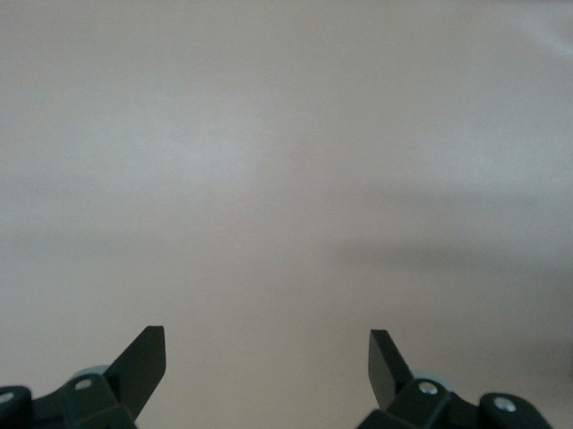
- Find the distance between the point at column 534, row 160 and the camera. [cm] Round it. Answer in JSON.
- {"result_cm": 51}
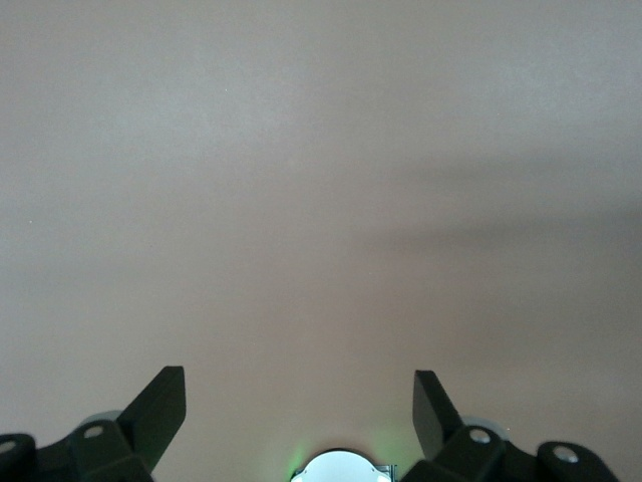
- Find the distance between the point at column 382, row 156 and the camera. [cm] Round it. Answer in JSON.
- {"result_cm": 57}
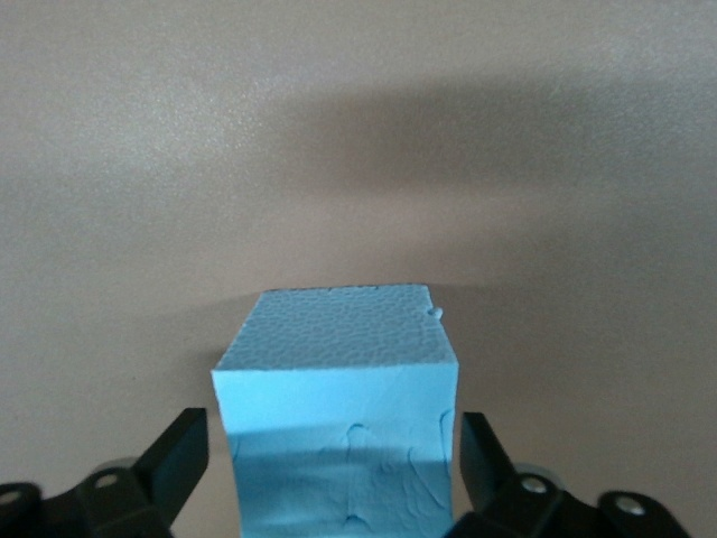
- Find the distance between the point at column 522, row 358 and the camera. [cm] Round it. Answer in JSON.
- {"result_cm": 16}
